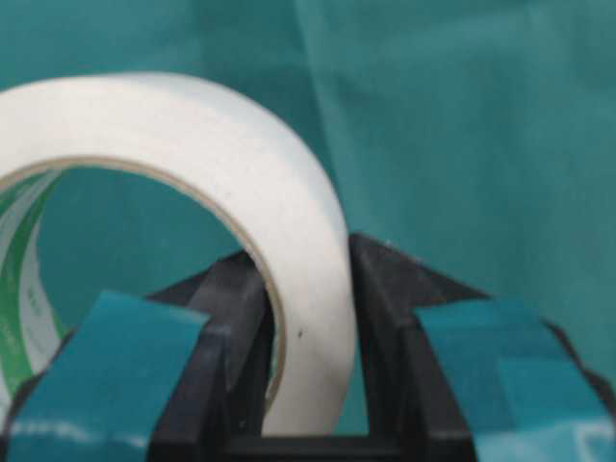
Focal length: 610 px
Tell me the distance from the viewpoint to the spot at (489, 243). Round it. Maybe 0.32 metres.
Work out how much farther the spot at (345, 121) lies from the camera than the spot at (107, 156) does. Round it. By about 0.20 metres.
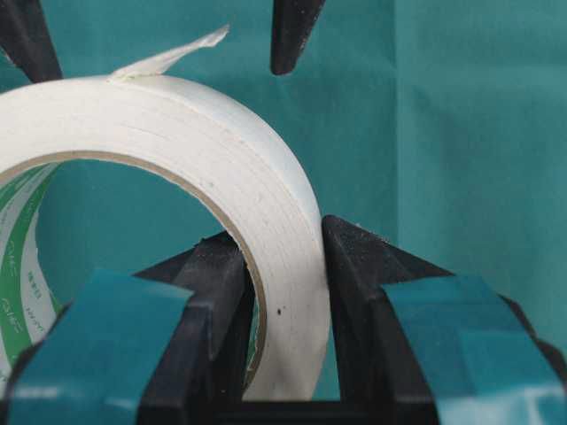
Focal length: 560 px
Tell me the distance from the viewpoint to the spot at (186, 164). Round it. Maybe 0.12 metres.
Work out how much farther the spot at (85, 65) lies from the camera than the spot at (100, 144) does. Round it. By about 0.22 metres.
